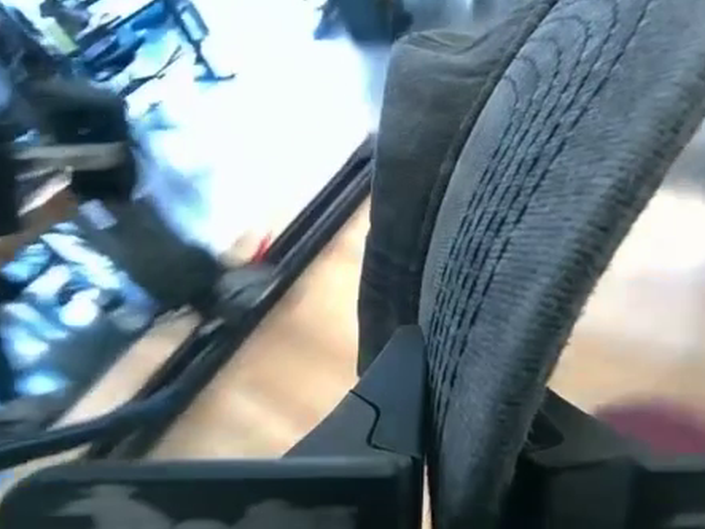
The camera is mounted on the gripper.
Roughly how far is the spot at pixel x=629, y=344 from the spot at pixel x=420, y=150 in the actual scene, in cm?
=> About 38.1 centimeters.
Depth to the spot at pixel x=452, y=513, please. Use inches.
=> That's 2.7 inches.
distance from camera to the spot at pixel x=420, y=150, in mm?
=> Its depth is about 138 millimeters.
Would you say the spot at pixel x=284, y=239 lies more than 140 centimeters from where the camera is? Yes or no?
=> no
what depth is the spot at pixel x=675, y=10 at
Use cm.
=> The depth is 6.3 centimeters.
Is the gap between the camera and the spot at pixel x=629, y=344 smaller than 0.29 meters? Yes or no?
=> no
